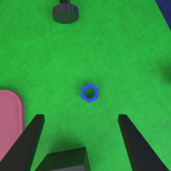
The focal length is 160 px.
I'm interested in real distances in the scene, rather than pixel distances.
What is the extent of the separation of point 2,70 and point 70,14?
0.173 m

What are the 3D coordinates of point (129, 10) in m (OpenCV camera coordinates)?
(0.085, -0.144, 0.316)

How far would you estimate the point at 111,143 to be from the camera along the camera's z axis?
299 millimetres

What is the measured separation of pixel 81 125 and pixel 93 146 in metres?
0.047

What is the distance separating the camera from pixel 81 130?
0.993 feet

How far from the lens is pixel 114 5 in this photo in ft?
1.043

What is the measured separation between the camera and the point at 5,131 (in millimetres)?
305

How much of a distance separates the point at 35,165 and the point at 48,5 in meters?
0.319

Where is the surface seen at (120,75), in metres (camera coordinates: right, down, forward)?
(0.067, -0.020, 0.308)

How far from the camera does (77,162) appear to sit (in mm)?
231

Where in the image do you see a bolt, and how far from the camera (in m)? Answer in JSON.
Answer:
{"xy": [64, 9], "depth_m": 0.271}

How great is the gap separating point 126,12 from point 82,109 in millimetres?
207

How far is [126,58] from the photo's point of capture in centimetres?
31.0

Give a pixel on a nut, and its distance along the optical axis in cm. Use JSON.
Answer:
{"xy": [87, 86], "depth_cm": 29.1}

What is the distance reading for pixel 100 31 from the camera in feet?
1.034

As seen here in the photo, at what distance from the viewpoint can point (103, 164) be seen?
29.7 cm
